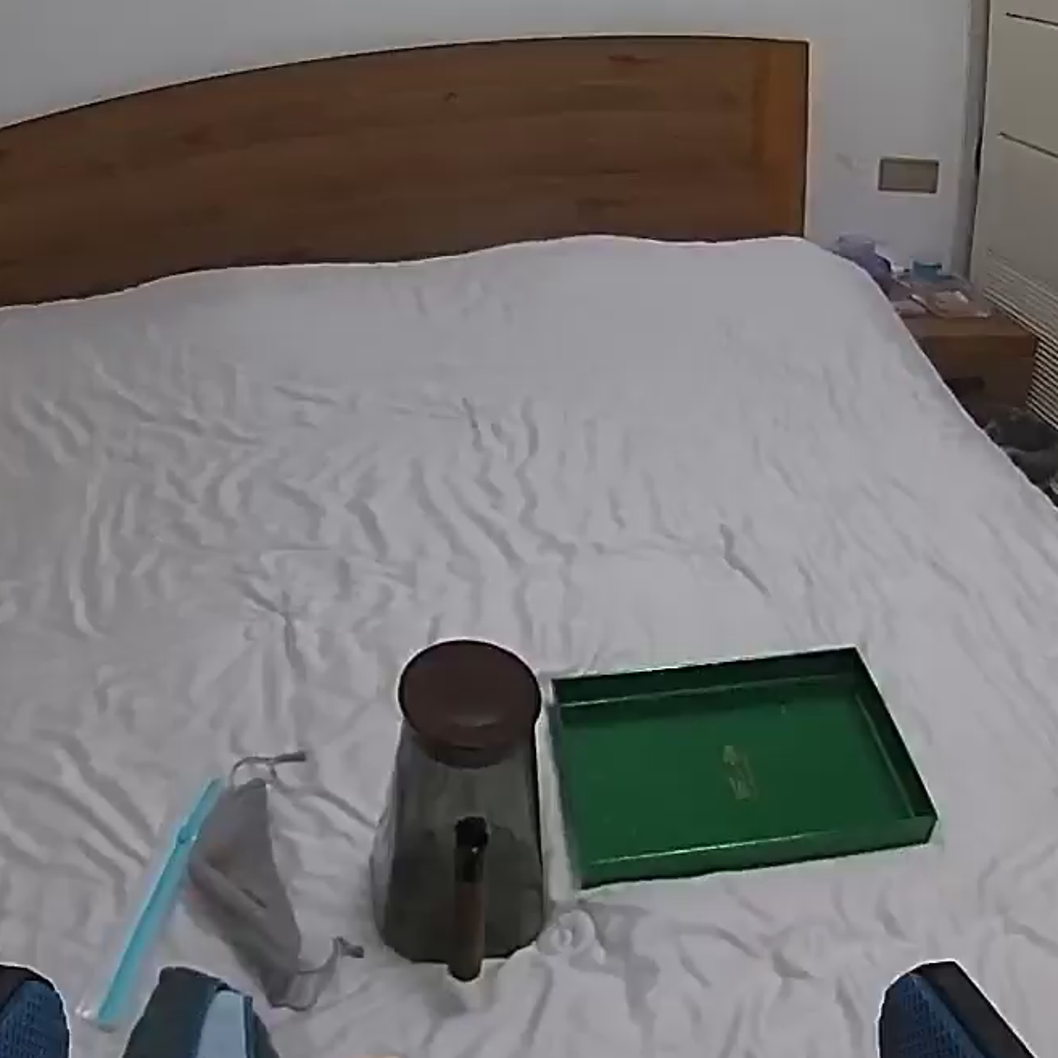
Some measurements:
Q: If the brown lid were picked up and set down at the green tray @ (722, 767), which way would it have moved across the image: left or right?
A: Right
Q: Does the brown lid have a width smaller than 4.2cm? True or false?
A: False
